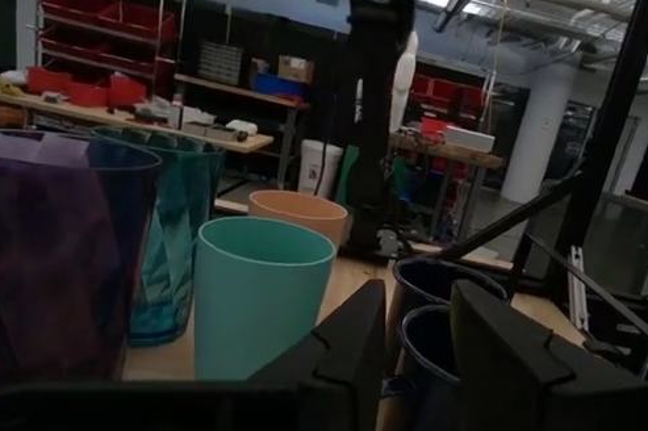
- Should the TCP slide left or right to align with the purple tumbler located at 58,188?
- left
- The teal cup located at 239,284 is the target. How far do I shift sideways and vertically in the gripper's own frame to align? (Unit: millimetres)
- left: 85 millimetres, down: 45 millimetres
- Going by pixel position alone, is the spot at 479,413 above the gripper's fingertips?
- no
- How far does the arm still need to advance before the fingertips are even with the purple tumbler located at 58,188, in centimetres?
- 9.6 centimetres
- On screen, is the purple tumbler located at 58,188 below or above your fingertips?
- above
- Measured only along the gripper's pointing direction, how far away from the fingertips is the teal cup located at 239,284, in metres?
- 0.097 metres
